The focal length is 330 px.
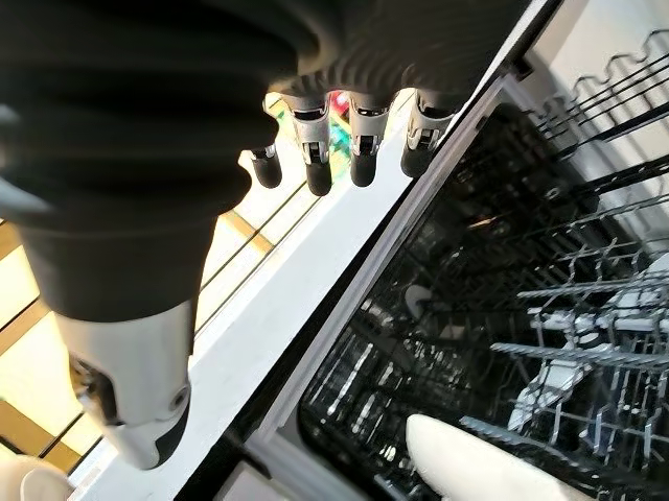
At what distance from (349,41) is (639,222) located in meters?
0.67

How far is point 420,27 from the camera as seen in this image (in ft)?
0.21

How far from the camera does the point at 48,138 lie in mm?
41

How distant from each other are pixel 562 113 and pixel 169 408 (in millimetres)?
629

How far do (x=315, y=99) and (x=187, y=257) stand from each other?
0.296 ft

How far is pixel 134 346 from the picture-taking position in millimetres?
63

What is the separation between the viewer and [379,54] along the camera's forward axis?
70 mm

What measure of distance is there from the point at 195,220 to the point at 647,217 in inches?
27.26

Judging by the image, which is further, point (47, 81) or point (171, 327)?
point (171, 327)

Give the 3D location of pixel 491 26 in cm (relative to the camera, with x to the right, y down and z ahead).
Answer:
(3.6, -5.0, 6.8)

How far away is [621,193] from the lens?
1.678 ft

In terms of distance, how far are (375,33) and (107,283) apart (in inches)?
2.64

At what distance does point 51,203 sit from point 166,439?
6.5 cm

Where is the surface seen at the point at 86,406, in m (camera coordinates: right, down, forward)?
(-0.048, 0.029, 0.069)

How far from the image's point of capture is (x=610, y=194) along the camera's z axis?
51.9 centimetres

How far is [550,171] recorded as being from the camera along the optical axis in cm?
53.9

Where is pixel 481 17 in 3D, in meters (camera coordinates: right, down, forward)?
(0.032, -0.049, 0.065)

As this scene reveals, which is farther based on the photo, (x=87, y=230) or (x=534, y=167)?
(x=534, y=167)

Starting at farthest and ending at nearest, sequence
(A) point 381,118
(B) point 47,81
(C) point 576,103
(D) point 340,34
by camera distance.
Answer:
1. (C) point 576,103
2. (A) point 381,118
3. (D) point 340,34
4. (B) point 47,81

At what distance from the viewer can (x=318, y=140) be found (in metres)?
0.16

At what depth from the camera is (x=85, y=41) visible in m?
0.04

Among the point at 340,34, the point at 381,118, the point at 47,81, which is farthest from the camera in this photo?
the point at 381,118

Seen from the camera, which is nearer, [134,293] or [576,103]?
[134,293]
